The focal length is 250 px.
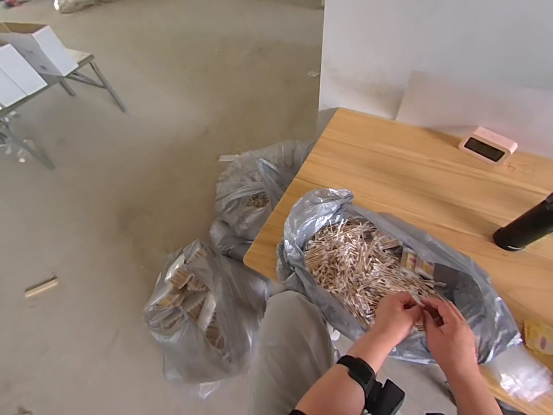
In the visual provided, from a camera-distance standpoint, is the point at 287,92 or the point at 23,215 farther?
the point at 287,92

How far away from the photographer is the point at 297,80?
6.799ft

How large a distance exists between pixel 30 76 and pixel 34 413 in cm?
169.8

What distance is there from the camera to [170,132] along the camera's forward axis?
1.857m

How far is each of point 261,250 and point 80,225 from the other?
3.821ft

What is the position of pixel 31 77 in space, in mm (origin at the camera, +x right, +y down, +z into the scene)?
(-1418, -754, 1421)

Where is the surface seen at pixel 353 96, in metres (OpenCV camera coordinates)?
(0.315, -0.455, 1.005)

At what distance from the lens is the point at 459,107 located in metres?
0.955

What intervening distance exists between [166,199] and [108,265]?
47.2cm

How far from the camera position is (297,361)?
501 millimetres

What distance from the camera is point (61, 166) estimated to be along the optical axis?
1734mm

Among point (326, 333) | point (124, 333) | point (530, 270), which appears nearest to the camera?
point (326, 333)

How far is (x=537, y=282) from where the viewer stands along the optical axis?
24.93 inches

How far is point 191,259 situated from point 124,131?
147.4 centimetres

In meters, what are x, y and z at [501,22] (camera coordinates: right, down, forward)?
(0.676, -0.554, 0.738)

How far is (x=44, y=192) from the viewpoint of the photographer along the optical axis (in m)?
1.532

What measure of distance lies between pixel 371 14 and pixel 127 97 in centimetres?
194.2

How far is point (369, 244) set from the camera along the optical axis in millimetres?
694

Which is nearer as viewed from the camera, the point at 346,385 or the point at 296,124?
the point at 346,385

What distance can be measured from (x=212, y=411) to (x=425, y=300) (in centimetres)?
93.9

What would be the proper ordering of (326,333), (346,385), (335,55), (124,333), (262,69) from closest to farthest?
(346,385) → (326,333) → (335,55) → (124,333) → (262,69)

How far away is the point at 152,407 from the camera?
3.334 feet

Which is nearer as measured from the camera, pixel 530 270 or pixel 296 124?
pixel 530 270
